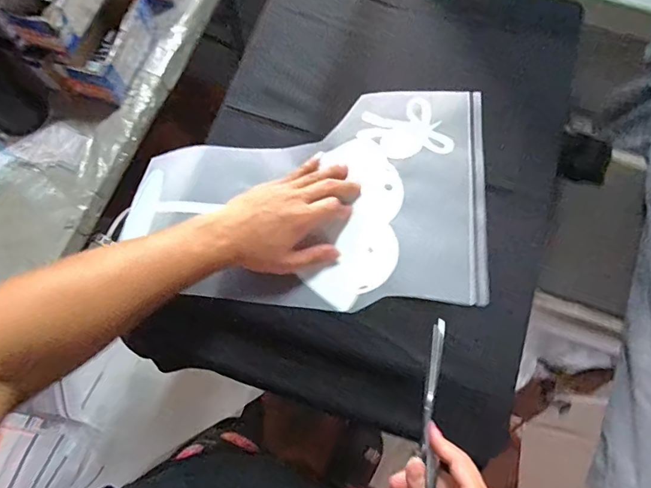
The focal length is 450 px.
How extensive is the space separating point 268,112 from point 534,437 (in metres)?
1.24

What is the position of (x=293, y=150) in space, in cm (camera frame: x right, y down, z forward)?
(-3.8, -11.1, 52.9)

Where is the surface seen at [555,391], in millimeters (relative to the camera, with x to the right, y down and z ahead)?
(642, 413, 1259)

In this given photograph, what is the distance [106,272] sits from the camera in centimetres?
34.7

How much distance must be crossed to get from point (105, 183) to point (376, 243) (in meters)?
0.43

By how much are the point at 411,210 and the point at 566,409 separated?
1074mm

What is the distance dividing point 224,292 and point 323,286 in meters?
0.10

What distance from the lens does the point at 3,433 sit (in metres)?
0.57

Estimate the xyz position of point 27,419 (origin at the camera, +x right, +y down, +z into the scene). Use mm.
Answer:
(-399, 235, 595)

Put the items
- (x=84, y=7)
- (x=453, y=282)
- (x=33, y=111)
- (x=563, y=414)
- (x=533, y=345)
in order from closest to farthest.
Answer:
(x=453, y=282) < (x=84, y=7) < (x=33, y=111) < (x=533, y=345) < (x=563, y=414)

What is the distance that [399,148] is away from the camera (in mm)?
524

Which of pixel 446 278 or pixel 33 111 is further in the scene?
pixel 33 111

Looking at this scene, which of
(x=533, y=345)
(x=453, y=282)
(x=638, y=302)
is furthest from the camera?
(x=533, y=345)

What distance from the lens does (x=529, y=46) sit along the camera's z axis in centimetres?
62.0

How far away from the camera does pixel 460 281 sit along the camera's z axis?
479 mm

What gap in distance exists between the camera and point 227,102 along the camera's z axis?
537 millimetres

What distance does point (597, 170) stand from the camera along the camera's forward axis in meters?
0.62

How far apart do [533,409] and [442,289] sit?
3.400ft

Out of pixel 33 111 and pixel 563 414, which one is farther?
pixel 563 414

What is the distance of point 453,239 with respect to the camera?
49.4 cm

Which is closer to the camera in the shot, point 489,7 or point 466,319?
point 466,319

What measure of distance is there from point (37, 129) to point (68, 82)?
0.284ft

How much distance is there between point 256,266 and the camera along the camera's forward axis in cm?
44.2
